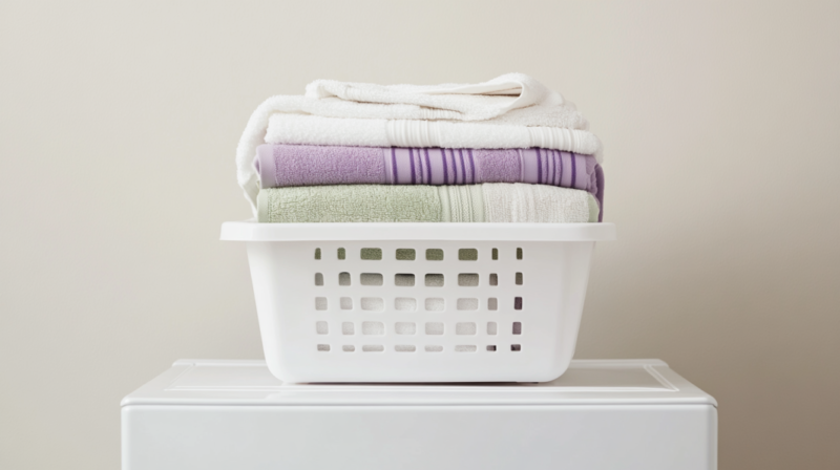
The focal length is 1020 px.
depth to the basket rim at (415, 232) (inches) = 41.9
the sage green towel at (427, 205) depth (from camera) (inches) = 42.9
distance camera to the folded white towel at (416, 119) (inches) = 44.1
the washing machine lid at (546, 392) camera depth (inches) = 43.1
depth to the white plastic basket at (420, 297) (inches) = 43.2
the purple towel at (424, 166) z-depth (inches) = 43.1
